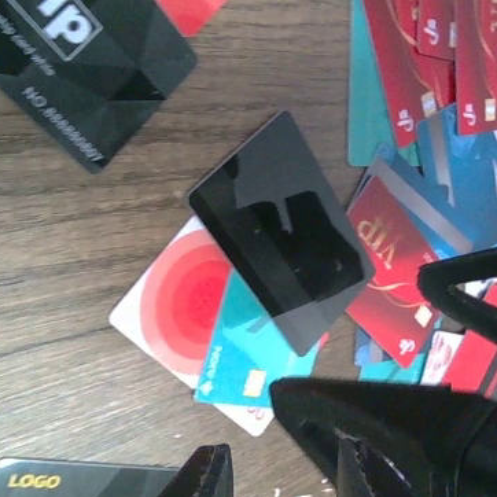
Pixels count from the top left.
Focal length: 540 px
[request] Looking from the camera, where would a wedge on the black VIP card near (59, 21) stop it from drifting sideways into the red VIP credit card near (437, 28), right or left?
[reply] right
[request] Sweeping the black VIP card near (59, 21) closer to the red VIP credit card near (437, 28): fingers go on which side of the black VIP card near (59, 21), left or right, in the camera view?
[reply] left
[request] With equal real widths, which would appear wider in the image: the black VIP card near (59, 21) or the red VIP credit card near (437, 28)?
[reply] the black VIP card
